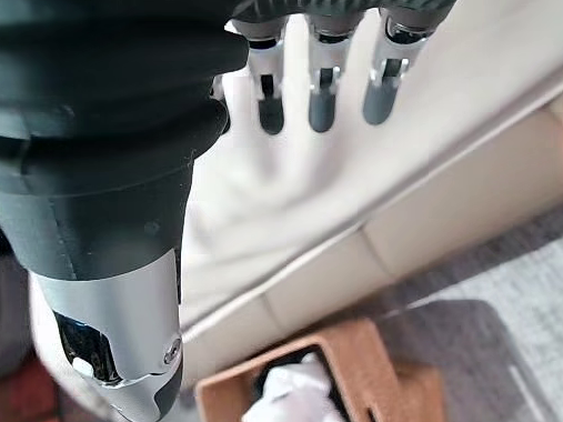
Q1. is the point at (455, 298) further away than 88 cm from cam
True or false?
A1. False.

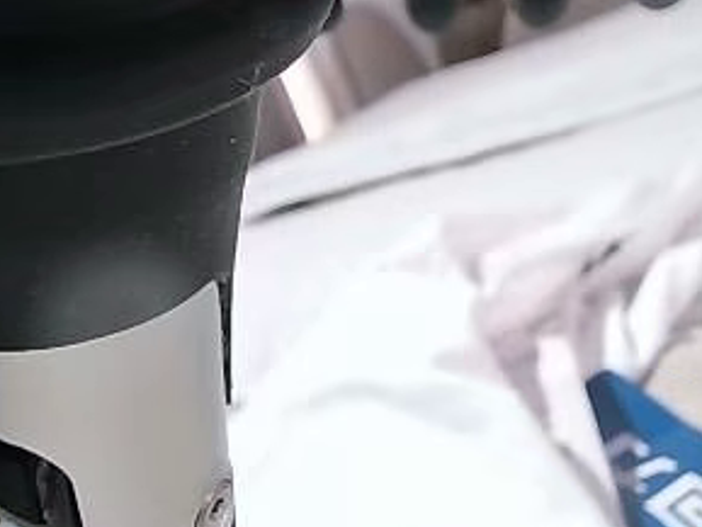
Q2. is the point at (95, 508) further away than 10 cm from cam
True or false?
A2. False.

